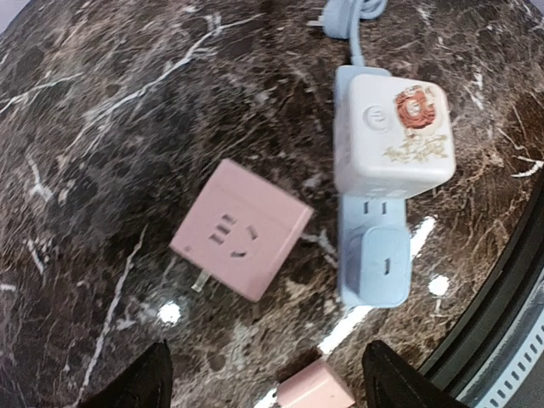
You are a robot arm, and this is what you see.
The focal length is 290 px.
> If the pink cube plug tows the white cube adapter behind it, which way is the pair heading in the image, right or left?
left
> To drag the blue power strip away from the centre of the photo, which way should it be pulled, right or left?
right
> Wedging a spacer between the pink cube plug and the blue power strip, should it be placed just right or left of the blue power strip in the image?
left
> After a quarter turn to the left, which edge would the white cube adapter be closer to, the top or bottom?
top
